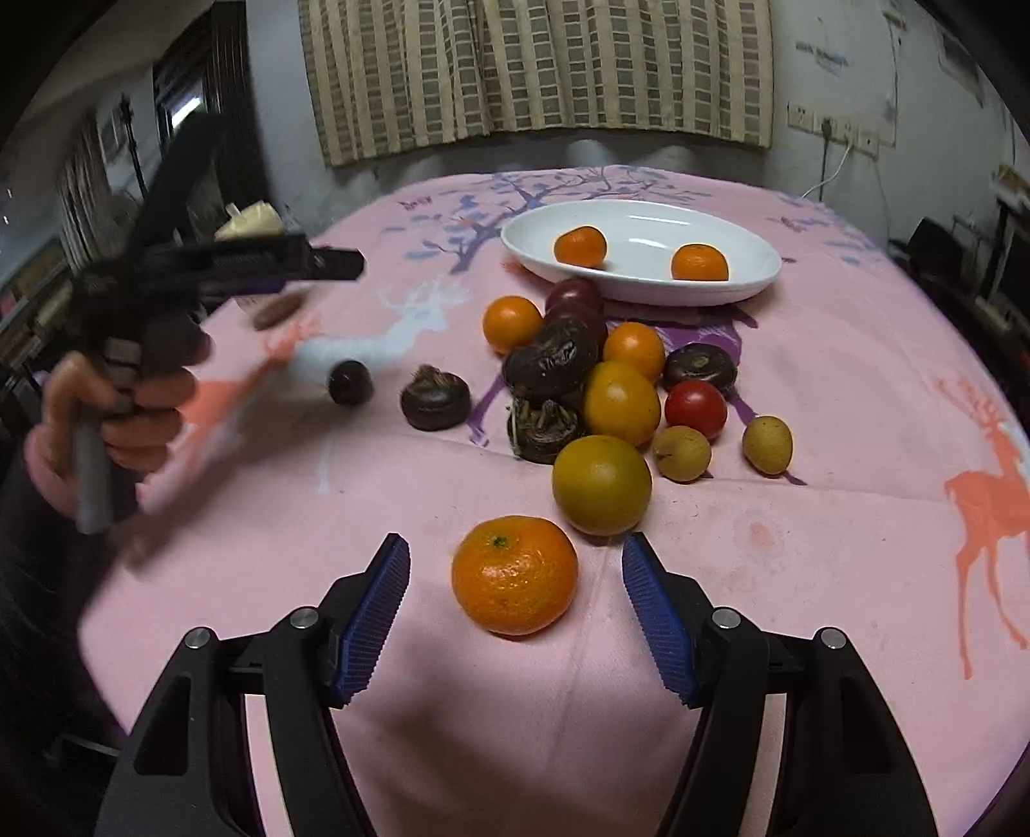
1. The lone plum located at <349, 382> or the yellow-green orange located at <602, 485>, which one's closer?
yellow-green orange
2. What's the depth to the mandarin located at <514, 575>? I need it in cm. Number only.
11.7
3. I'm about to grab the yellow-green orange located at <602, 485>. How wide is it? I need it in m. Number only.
0.037
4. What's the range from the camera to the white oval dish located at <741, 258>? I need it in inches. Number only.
12.2
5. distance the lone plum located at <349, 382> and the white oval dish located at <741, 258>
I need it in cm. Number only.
35.6
